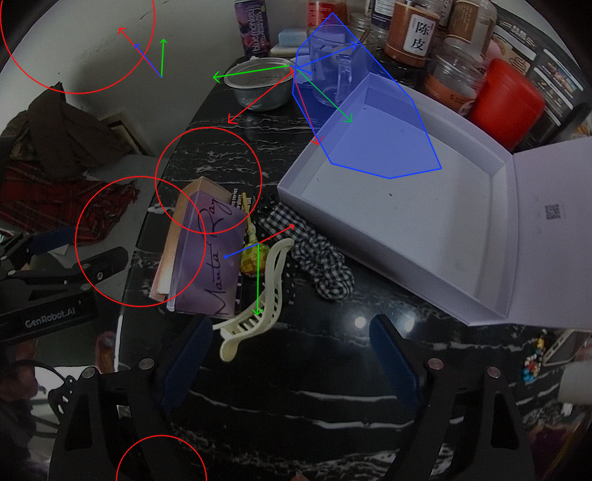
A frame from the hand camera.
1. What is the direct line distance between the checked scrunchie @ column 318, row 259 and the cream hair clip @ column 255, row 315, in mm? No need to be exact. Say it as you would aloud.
sixty-three millimetres
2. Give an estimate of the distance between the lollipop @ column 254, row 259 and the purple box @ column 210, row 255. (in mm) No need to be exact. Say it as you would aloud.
thirty-two millimetres
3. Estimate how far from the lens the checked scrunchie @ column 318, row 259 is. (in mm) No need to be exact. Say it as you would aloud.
one hundred seventy-five millimetres
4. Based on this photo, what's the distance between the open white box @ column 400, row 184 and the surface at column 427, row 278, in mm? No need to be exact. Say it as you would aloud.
one hundred eighteen millimetres
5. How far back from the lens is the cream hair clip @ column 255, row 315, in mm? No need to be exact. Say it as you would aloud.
one hundred sixty-one millimetres
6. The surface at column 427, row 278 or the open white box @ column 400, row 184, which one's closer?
the surface at column 427, row 278
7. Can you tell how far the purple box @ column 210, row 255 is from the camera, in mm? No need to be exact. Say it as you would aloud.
one hundred fifty-eight millimetres
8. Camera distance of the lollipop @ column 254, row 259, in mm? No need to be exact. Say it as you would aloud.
one hundred sixty-eight millimetres
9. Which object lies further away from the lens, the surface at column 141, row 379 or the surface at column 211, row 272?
the surface at column 211, row 272
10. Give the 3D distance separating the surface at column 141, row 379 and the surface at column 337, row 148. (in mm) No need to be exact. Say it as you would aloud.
two hundred sixty-two millimetres
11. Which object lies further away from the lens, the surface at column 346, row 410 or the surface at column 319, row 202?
the surface at column 319, row 202
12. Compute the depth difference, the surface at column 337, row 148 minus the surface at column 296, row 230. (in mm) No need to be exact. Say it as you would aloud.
sixty-one millimetres
